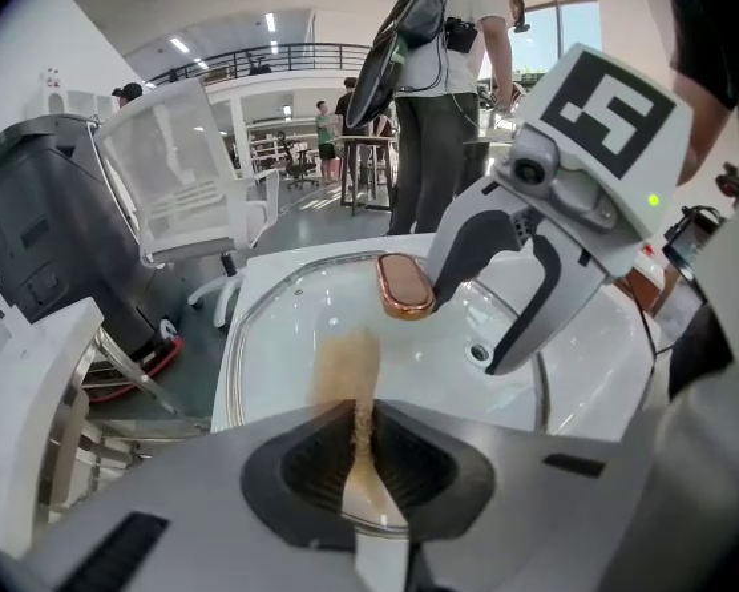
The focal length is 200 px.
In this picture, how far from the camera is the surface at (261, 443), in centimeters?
5.3 cm.
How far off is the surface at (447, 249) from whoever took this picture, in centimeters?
14.1 cm.
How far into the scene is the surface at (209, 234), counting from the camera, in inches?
20.5 in.
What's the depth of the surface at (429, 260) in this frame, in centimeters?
15.2 cm.
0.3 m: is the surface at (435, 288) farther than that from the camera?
No.
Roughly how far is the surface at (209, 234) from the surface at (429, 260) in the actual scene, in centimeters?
70.0 cm.
